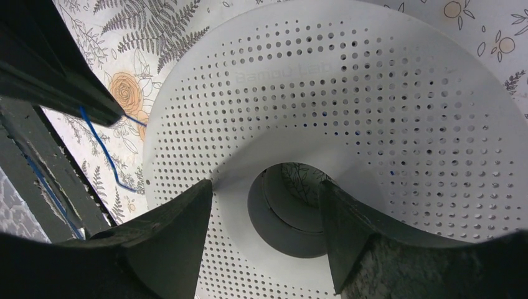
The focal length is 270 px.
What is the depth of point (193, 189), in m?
0.12
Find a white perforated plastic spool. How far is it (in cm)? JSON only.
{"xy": [325, 84], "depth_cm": 11.7}
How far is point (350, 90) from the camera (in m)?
0.12
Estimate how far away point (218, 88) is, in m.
0.14
